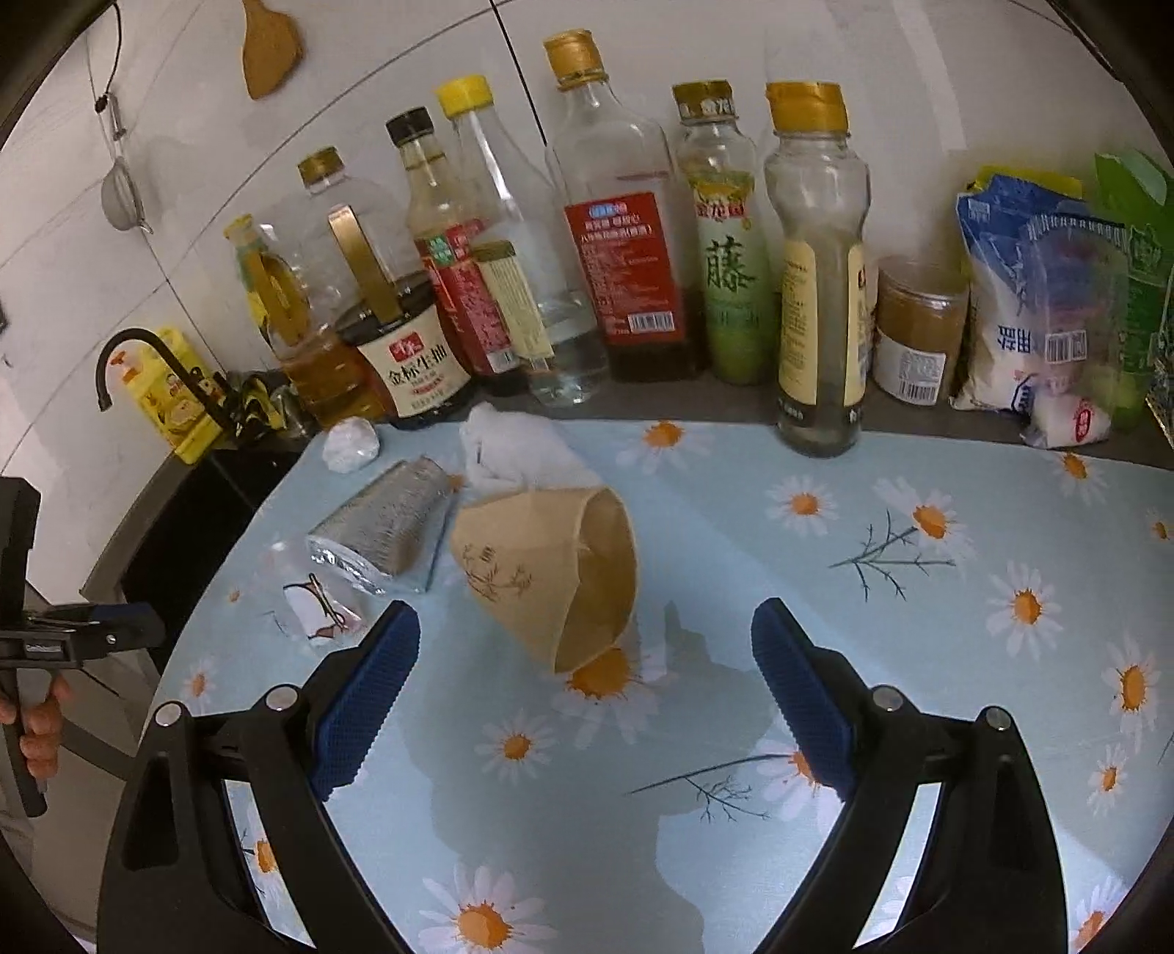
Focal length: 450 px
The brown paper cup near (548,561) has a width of 7.1 cm.
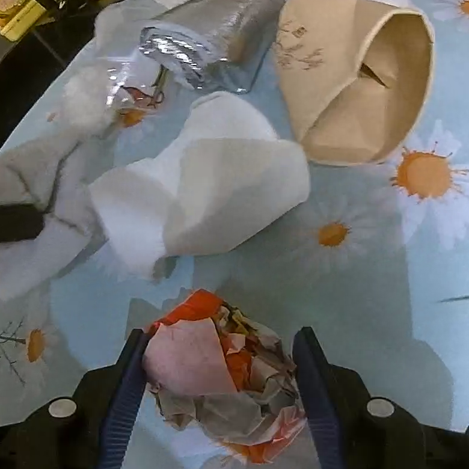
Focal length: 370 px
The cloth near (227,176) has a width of 5.2 cm.
